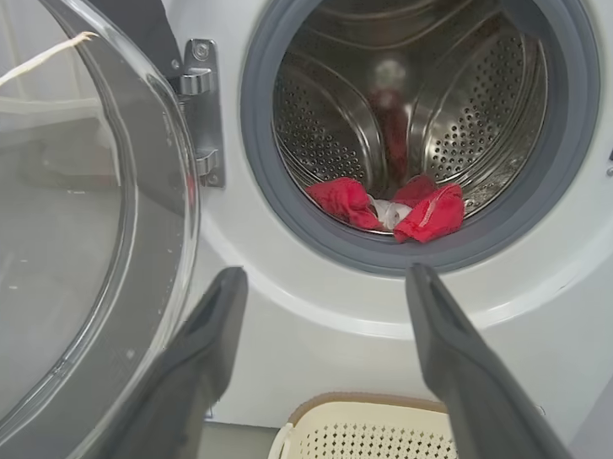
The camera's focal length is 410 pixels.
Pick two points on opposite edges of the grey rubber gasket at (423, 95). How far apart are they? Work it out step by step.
Actual size ≈ 32.5 cm
Edges: (241, 95), (599, 95)
Size in the image = 599 − 241 = 358 px
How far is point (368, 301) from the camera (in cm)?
49.3
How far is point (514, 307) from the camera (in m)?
0.464
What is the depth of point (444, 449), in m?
0.520
